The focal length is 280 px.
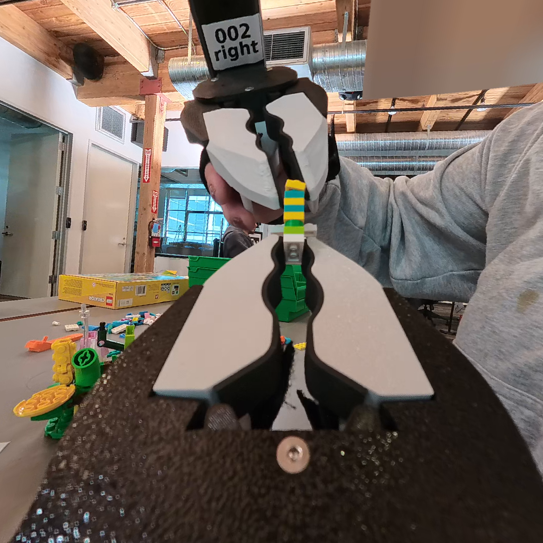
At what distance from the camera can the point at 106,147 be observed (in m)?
4.587

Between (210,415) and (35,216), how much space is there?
5418mm

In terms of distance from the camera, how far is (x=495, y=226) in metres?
0.237

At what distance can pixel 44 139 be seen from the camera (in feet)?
13.569

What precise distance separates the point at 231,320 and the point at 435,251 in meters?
0.325

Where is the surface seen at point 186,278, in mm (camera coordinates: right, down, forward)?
(-243, 18, 839)

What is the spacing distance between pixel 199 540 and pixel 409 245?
1.157 ft

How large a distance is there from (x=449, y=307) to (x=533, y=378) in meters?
5.295

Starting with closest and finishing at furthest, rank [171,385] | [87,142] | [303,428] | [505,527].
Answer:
[505,527], [171,385], [303,428], [87,142]

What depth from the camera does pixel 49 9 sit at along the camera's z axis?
3191 millimetres

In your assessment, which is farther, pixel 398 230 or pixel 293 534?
pixel 398 230

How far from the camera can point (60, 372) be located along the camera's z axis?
22.5cm

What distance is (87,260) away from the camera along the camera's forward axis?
4.617m

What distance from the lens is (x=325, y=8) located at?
2714 mm

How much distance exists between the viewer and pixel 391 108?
3.757 meters

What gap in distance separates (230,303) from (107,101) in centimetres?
516.9

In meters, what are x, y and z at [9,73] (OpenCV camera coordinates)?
(-3.001, -2.301, 3.369)

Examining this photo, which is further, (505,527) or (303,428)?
(303,428)

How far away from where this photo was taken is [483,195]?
0.866 feet

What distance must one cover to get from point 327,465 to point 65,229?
5111mm

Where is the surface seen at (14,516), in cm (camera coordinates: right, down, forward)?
(-12.7, 12.1, 15.5)

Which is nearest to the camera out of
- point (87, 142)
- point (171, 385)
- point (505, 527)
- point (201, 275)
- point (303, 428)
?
point (505, 527)

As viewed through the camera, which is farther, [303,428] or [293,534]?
[303,428]
